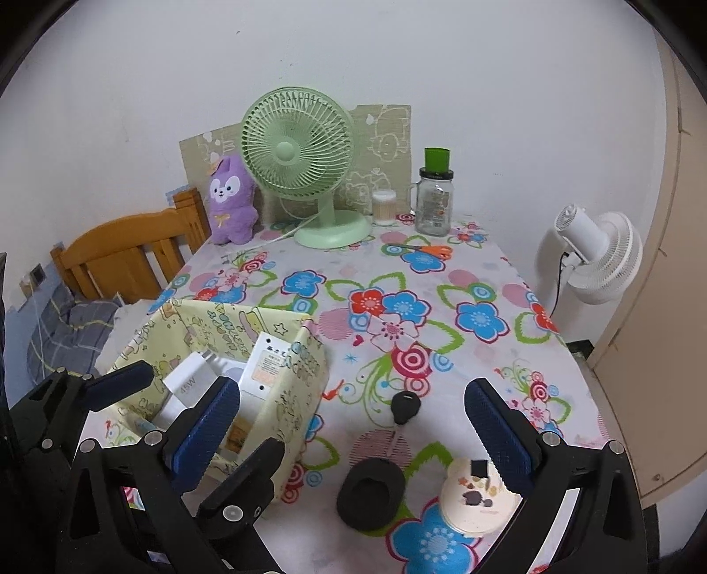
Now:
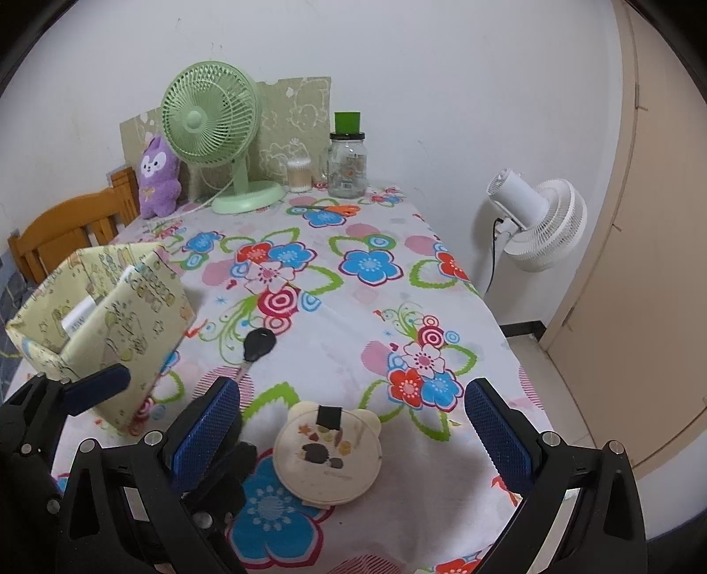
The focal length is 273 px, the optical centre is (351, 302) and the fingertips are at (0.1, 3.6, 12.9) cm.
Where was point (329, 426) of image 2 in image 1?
[480, 476]
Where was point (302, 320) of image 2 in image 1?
[438, 380]
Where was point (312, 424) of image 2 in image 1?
[468, 476]
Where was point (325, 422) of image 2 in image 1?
[477, 473]
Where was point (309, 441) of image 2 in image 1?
[467, 489]
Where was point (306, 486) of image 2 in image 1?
[467, 524]
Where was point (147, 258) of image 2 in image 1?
[295, 332]
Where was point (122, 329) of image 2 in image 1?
[287, 415]
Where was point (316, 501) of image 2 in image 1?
[475, 533]
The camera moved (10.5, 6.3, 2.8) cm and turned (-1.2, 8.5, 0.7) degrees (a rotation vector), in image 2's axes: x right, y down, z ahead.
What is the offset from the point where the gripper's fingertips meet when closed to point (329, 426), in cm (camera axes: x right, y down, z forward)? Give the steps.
Same point in image 1: (480, 476)
Lens distortion: too large to triangulate
Depth ≈ 17.9 cm
Right of the camera ≈ -1.6 cm
Down from the camera ≈ 8.8 cm
Offset = (right, down, depth) − fingertips = (-1.6, 8.8, 17.9) − (0.1, 3.6, 12.9) = (-1.7, 5.2, 5.0) cm
Would the fingertips close on that exact spot? no
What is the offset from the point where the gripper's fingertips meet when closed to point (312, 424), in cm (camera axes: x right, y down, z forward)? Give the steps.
Same point in image 1: (468, 476)
Lens distortion: too large to triangulate
Depth ≈ 18.0 cm
Right of the camera ≈ -2.7 cm
Down from the camera ≈ 8.7 cm
Offset = (right, down, depth) − fingertips = (-2.7, 8.7, 18.0) − (0.1, 3.6, 12.9) = (-2.8, 5.1, 5.1) cm
Would the fingertips close on that exact spot? no
